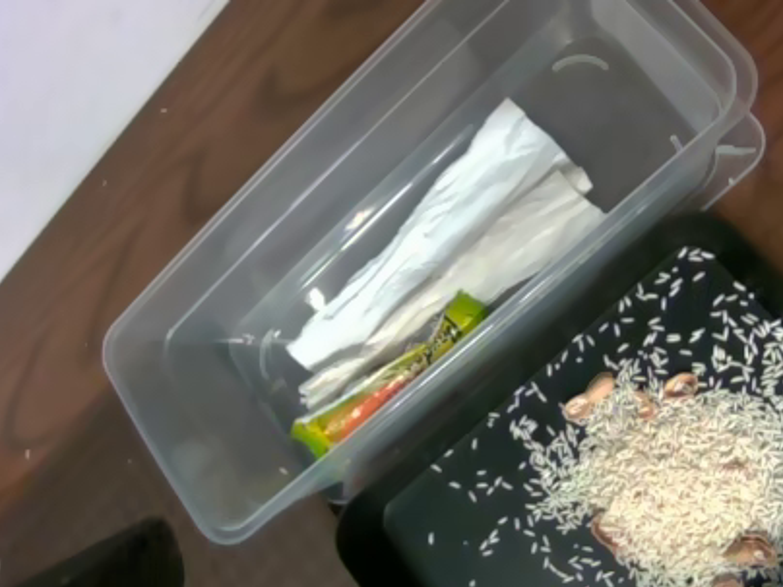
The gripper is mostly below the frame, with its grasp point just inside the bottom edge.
What three-part shift, in the hand's frame, reaches the shallow glossy black tray located at (x=452, y=580) (cm)?

left by 1.9 centimeters, then down by 20.6 centimeters, then forward by 20.6 centimeters

how much to nudge the hand left or right for the crumpled white paper napkin located at (x=452, y=231)
Answer in cm.

left by 1.9 centimeters

Along the line the hand is pointing, how far ahead of the fingertips does the crumpled white paper napkin located at (x=452, y=231) lie (cm)?

roughly 28.1 centimeters

